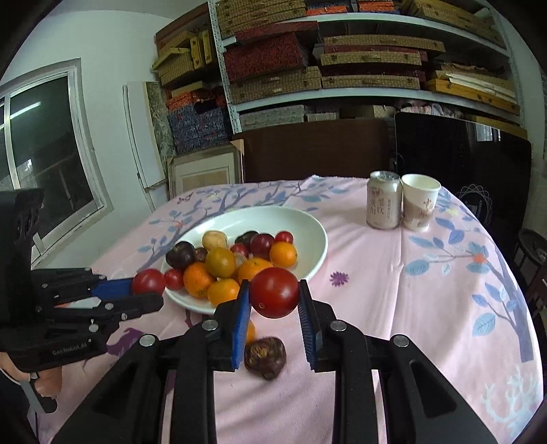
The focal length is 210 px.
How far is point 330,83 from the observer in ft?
2.805

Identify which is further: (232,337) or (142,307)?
(142,307)

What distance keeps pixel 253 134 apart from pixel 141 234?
909 millimetres

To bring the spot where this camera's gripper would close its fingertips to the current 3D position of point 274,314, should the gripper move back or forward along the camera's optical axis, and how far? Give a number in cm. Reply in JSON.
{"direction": "back", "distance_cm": 2.0}

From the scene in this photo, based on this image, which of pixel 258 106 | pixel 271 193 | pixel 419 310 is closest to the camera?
pixel 419 310

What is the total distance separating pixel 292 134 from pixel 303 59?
0.429m

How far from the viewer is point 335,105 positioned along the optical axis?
3.394 feet

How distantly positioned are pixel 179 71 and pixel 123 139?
62.7 centimetres

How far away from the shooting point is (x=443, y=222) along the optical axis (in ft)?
0.974

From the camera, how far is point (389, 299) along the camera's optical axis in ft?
0.700

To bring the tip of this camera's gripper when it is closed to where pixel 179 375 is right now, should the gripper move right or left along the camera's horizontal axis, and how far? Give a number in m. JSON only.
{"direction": "left", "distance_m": 0.030}

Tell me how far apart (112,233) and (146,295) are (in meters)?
1.355

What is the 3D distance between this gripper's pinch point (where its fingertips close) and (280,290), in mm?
22

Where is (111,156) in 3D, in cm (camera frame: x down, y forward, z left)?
(-49.8, 100.3, 107.1)

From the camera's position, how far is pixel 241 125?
1.178 meters

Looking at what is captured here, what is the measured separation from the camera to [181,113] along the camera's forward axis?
50.54 inches

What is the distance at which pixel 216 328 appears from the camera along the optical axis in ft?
0.244

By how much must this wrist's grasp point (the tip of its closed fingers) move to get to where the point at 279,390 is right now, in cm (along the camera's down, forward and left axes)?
(10.8, 2.4, -0.3)

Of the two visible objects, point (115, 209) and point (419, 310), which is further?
point (115, 209)

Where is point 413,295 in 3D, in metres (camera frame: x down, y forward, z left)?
(0.075, 0.206, -0.166)

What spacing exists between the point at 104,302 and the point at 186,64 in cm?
162.4

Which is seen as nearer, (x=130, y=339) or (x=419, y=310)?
(x=419, y=310)

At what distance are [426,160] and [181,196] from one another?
107.1 centimetres

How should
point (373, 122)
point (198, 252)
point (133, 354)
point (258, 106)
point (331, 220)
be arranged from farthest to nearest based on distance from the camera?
point (258, 106), point (373, 122), point (331, 220), point (198, 252), point (133, 354)

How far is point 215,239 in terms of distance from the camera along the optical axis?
1.096 feet

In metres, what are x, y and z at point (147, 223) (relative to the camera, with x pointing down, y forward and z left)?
(-0.028, 0.537, 0.372)

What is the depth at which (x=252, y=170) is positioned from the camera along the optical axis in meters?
1.221
